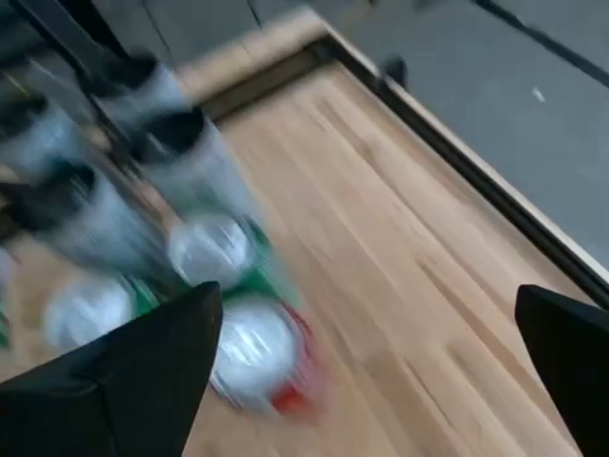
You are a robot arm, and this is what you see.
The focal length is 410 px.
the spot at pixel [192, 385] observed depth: 9.0 cm
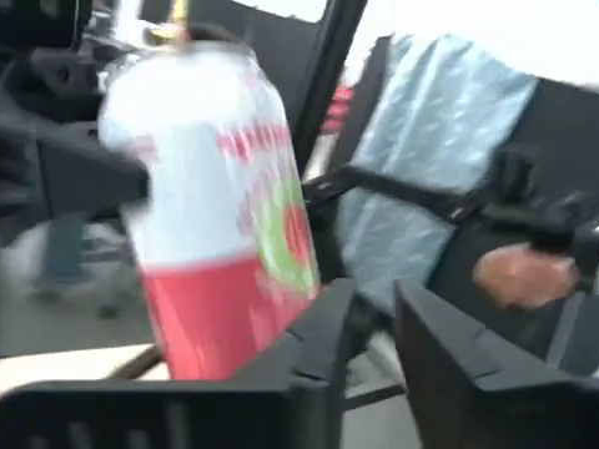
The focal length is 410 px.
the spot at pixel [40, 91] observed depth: 20.4 cm
